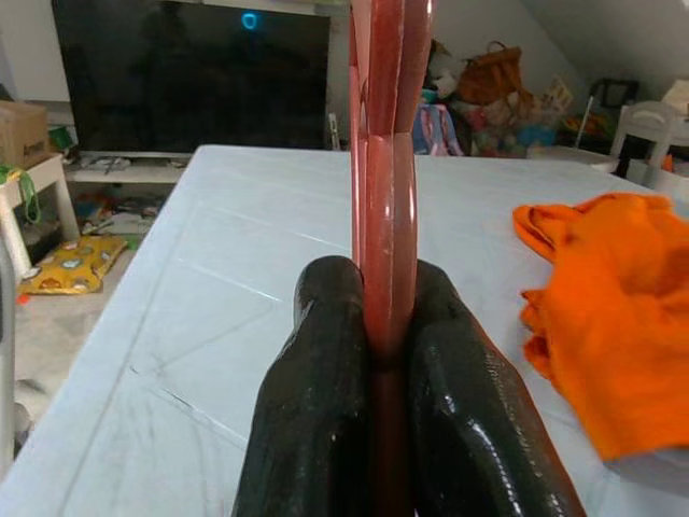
Input: Is point (224,274) further away from the camera than the red bar seen at (382,162)? Write 1 for yes and 0 for no.
Output: 1
Input: Estimate the distance from the camera to point (4,312). Report lengths in m.
Output: about 0.518 meters
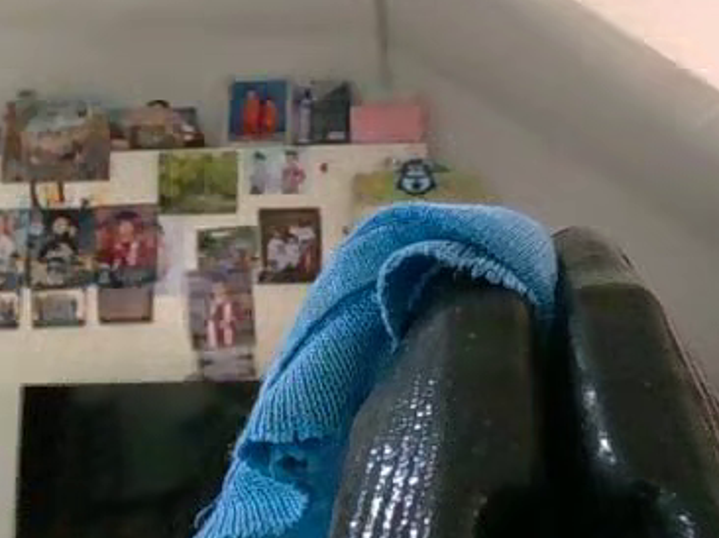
Input: Estimate the distance from the camera to the blue cloth seen at (321,421). Report lengths in m.
Output: about 0.082 meters
